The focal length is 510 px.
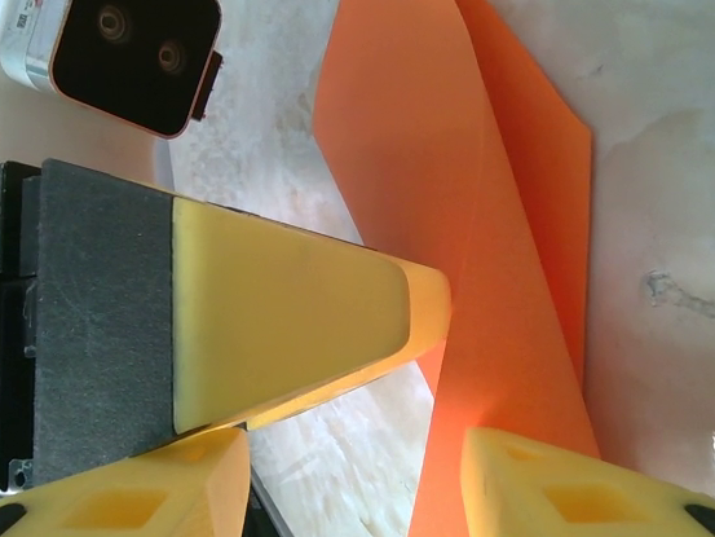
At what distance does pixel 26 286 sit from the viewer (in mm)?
91

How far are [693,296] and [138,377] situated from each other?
89 millimetres

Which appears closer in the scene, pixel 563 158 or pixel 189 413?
pixel 189 413

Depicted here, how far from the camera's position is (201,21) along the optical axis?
0.406 ft

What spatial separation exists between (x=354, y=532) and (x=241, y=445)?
0.184m

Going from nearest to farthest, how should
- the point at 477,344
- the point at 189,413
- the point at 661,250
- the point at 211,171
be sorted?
the point at 189,413 → the point at 661,250 → the point at 477,344 → the point at 211,171

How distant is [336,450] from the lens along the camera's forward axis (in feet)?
0.827

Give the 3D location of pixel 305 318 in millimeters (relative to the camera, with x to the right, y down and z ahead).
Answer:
(-8, 8, 79)

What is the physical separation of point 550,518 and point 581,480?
0.012 metres

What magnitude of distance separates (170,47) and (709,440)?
0.454ft

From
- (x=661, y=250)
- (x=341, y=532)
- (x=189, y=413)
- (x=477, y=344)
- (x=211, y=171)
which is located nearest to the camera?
(x=189, y=413)

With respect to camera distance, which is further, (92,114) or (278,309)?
(92,114)

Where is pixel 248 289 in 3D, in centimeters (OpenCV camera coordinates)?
(-1.6, 0.3, 7.5)

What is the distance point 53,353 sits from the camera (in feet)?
0.230

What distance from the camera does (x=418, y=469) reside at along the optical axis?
181mm

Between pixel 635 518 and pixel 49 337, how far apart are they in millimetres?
81

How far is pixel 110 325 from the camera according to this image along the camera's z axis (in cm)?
7.0

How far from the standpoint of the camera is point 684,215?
85 millimetres

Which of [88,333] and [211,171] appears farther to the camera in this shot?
[211,171]

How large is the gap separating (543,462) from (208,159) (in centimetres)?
39.9

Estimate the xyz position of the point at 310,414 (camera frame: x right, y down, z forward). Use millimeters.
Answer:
(-25, 80, 280)

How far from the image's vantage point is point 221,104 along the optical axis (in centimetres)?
36.1

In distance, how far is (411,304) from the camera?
0.093 metres
